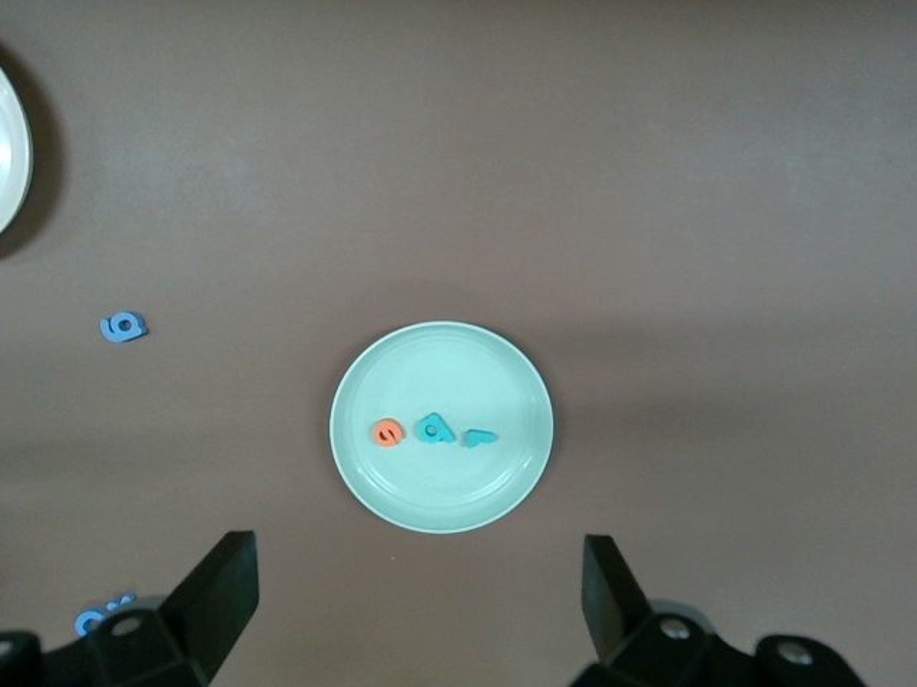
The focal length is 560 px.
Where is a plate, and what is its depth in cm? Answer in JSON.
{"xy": [456, 371], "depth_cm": 50.4}
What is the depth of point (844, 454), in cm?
54.1
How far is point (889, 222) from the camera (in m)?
0.500
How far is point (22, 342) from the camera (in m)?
0.488
